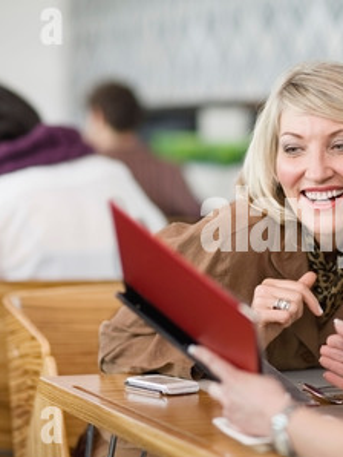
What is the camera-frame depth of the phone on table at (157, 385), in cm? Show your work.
Edge pixels: (125, 379), (199, 390)
Physical span across the view ≈ 12.1 cm
Span in pixels = √((199 - 125)² + (390 - 379)²) = 75 px
Focal length ≈ 1200 px
Distance = focal length × physical span / span in pixels = 1200 × 12.1 / 75 = 193.6 cm
